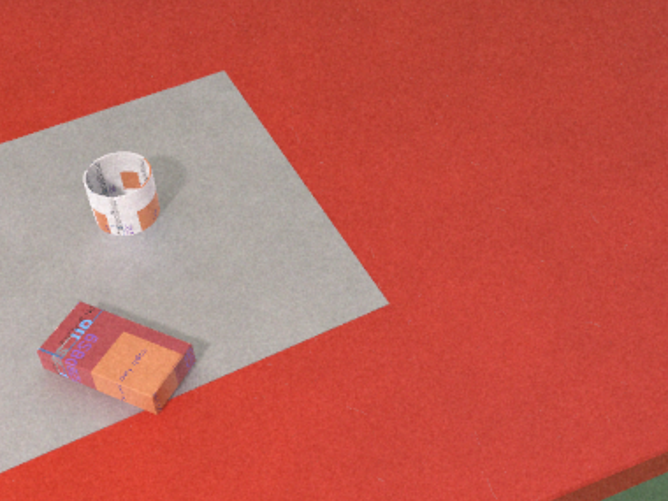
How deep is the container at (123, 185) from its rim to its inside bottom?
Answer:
0.033 meters.
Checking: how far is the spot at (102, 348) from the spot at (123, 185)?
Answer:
0.149 meters.
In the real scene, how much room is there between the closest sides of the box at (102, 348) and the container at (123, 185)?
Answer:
0.070 meters.
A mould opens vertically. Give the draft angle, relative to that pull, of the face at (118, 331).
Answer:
90 deg.
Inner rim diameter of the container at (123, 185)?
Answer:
0.041 meters.
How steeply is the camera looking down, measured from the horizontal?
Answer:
48 deg.
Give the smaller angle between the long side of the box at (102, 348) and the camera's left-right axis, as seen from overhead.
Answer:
27 deg.
